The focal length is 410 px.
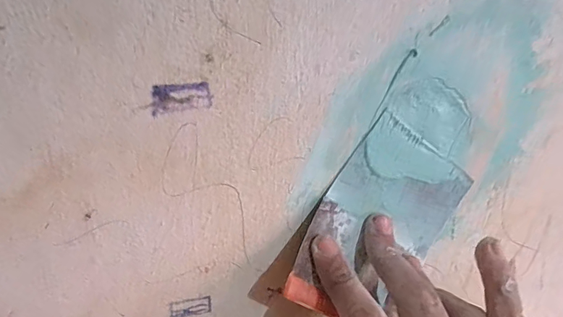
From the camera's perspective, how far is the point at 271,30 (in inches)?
6.57

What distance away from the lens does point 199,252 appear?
18.5 centimetres

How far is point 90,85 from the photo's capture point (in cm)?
14.3

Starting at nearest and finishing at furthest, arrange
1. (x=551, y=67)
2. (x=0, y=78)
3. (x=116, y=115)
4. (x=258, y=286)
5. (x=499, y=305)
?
(x=0, y=78) < (x=116, y=115) < (x=499, y=305) < (x=258, y=286) < (x=551, y=67)

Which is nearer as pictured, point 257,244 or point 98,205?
point 98,205

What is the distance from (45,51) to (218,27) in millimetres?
63

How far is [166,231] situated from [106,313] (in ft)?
0.16

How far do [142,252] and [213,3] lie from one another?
0.11 m

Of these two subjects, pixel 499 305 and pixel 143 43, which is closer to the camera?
pixel 143 43

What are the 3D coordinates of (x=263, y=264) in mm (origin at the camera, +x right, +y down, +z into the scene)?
(-10, 53, 204)

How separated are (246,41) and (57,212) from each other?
0.332 ft

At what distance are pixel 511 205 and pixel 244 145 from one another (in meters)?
0.18

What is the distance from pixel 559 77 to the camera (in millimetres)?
246

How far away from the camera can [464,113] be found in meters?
0.23

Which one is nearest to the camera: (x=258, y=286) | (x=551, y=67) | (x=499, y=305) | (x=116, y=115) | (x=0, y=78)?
(x=0, y=78)

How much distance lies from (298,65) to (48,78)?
0.323ft

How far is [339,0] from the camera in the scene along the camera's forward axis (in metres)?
0.17

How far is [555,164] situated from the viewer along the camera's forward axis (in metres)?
0.27

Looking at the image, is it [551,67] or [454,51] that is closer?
[454,51]

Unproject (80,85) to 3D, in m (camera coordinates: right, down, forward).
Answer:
(-0.074, -0.027, 0.142)

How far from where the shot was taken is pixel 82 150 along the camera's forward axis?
150mm

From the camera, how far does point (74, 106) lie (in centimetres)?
14.3

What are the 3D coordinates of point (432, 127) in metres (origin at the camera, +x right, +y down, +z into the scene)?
(0.073, -0.015, 0.221)
